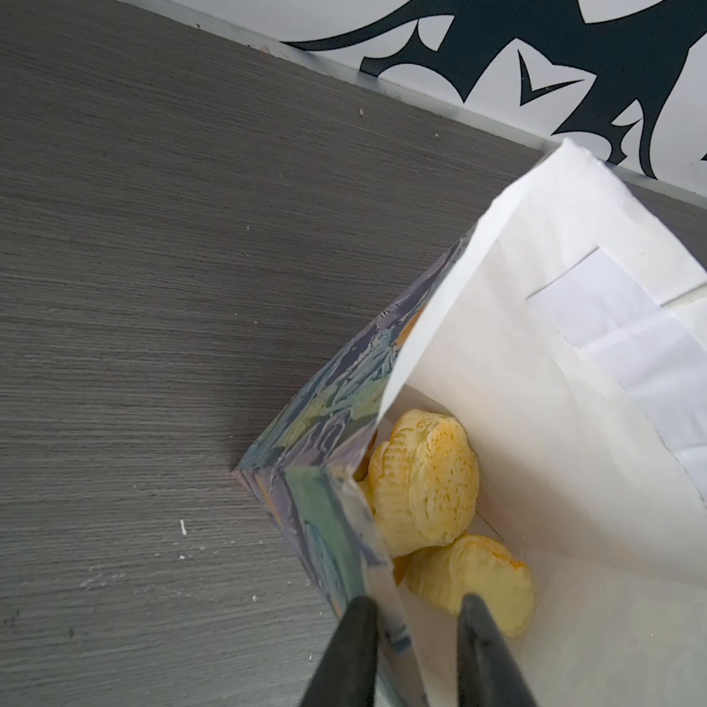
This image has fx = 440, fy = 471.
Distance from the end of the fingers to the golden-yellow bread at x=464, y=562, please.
The golden-yellow bread at x=464, y=562 is 0.136 m away.

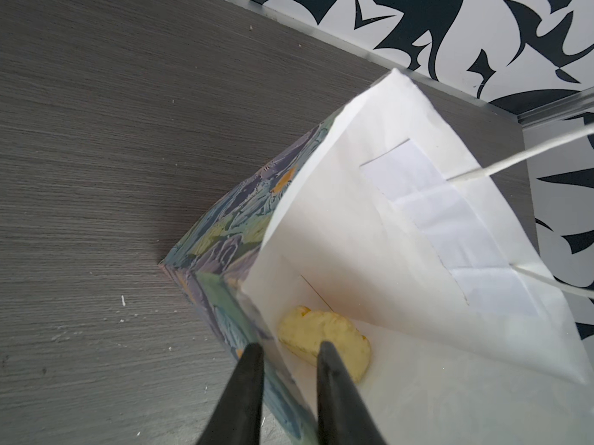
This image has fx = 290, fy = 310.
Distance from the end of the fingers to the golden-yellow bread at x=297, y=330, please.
The golden-yellow bread at x=297, y=330 is 0.178 m away.

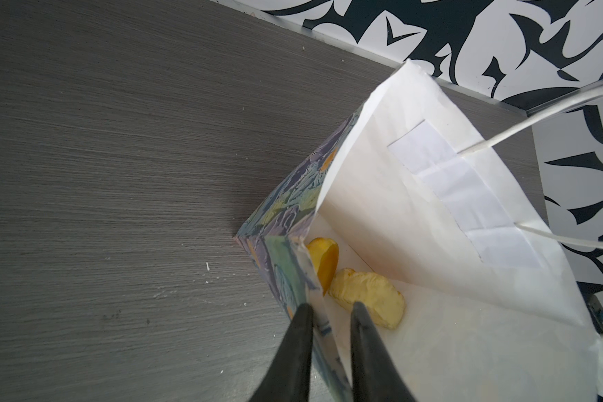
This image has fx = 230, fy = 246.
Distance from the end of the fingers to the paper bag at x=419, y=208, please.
The paper bag at x=419, y=208 is 0.132 m away.

